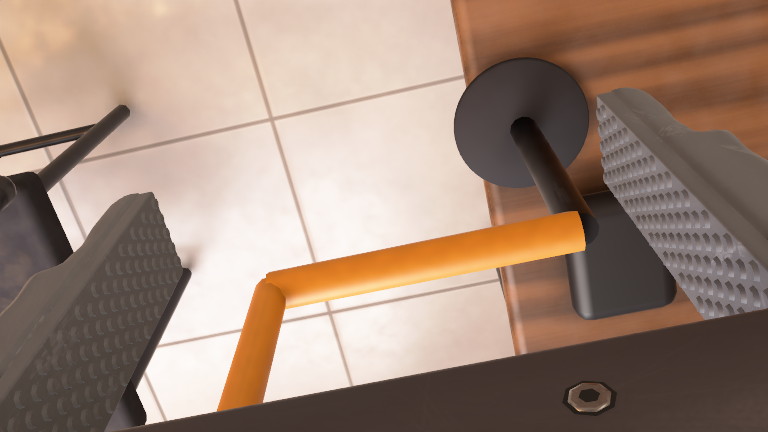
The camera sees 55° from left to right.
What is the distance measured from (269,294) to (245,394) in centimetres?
9.6

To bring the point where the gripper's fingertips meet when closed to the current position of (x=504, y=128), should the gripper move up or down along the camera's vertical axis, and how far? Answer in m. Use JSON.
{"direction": "up", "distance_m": 0.069}

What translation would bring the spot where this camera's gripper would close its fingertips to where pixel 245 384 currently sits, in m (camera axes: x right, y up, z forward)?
(-0.069, -0.093, 0.188)

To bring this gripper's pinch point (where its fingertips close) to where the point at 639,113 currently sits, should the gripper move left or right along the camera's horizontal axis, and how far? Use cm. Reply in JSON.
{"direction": "right", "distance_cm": 5.6}

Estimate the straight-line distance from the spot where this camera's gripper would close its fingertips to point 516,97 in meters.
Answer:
0.472

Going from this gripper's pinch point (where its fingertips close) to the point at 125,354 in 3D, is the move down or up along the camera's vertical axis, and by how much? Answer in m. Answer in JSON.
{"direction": "down", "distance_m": 0.036}

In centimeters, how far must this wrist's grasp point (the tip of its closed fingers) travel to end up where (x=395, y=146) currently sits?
127.0

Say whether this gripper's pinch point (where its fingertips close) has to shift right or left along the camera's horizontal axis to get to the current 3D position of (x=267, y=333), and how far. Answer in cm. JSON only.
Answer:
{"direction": "left", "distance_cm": 6.5}

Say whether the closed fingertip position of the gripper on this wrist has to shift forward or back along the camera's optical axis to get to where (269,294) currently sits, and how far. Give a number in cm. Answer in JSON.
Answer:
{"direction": "forward", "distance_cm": 26.9}

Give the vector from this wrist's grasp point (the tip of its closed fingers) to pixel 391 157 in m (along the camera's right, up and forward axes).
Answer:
(0.016, 0.108, 1.272)

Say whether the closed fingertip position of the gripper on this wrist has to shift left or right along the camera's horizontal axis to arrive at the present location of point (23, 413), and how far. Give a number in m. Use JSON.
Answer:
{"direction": "left", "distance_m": 0.056}

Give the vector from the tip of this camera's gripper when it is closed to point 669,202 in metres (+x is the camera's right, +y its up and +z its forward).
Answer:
(0.053, -0.005, -0.053)

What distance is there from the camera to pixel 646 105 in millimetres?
160

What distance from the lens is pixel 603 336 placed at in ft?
2.472

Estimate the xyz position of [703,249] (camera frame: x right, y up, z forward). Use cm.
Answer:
(5.2, -0.5, 11.9)

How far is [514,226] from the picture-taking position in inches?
17.99

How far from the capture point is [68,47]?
1369mm

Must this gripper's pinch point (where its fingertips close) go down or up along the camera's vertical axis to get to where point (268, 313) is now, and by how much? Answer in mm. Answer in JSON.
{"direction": "down", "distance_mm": 65}
